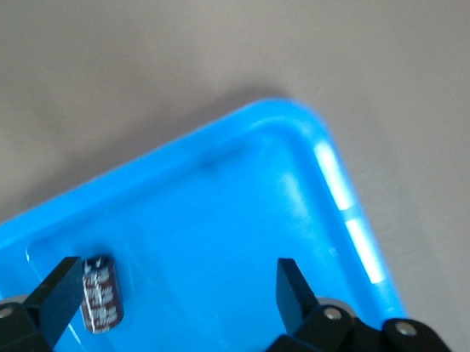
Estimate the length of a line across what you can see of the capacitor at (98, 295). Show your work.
Physical span ≈ 5.3 cm
Endpoints: (92, 258), (105, 331)
Span in pixels = √((105 − 92)² + (331 − 258)²) = 74 px
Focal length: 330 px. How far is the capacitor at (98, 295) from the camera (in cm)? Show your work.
Distance = focal length × physical span ÷ span in pixels = 330 × 5.3 ÷ 74 = 23.6 cm
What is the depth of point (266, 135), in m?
0.216
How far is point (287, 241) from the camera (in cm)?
23.9
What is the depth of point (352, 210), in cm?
20.4
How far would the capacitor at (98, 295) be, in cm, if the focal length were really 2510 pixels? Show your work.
Distance = focal length × physical span ÷ span in pixels = 2510 × 5.3 ÷ 74 = 179.8 cm
